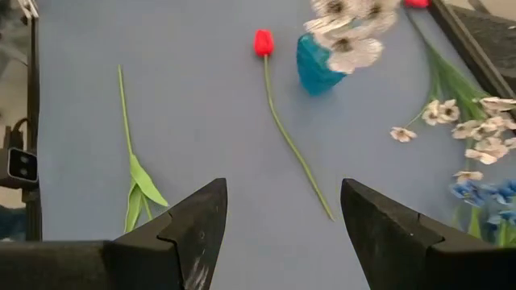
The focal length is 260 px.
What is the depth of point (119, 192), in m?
0.367
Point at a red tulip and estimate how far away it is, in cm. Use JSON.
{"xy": [264, 40], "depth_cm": 44.3}
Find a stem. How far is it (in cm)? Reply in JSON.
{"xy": [266, 59], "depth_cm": 45.7}
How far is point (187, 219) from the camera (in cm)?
6.9
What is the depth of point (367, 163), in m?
0.391
